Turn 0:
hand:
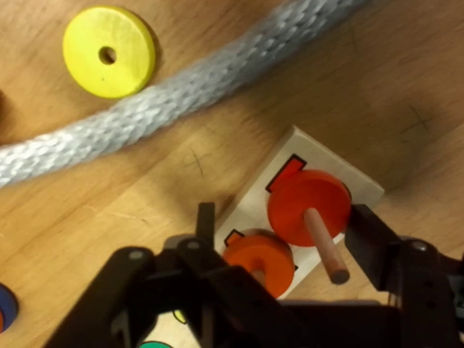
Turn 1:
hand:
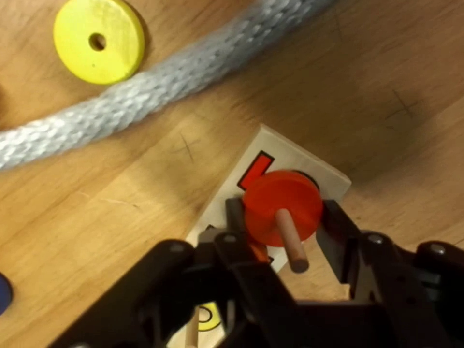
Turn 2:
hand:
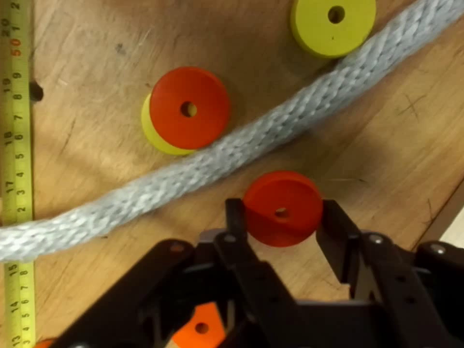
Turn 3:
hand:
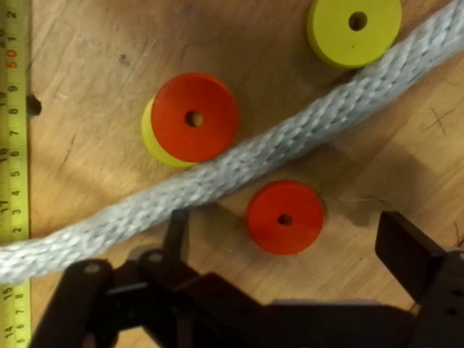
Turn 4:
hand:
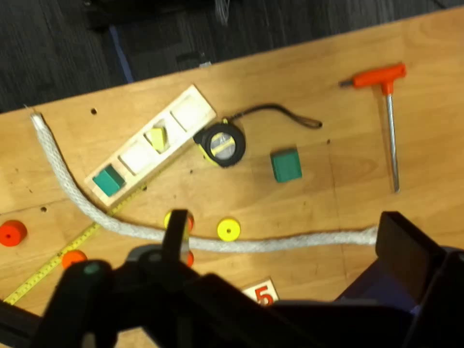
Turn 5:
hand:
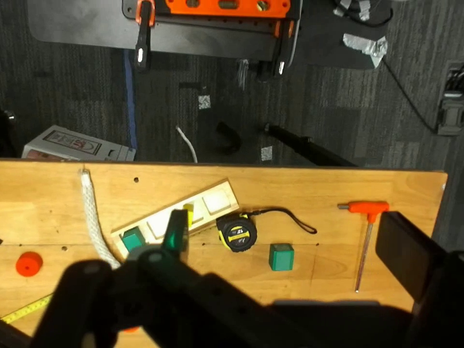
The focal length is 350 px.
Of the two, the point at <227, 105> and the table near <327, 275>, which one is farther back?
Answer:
The point at <227, 105>
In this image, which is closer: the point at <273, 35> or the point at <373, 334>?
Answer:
The point at <373, 334>
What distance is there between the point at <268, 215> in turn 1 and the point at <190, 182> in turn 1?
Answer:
46 millimeters
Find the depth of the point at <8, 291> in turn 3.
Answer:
186 millimeters
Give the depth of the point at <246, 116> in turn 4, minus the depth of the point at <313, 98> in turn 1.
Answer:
360 millimeters
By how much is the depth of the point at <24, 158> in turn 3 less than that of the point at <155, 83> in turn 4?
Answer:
341 millimeters
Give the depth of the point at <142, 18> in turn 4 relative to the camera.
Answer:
1300 millimeters
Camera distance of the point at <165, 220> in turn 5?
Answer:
600 millimeters
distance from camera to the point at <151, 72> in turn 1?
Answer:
152 millimeters
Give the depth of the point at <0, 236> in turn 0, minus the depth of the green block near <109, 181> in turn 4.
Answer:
-317 millimeters
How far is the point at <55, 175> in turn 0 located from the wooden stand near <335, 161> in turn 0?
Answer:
136 millimeters
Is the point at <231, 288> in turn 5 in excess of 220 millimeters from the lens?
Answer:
No
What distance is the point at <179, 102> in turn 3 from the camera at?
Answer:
143 millimeters
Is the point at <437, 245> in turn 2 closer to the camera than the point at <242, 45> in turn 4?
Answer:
Yes
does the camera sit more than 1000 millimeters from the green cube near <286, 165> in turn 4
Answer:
No
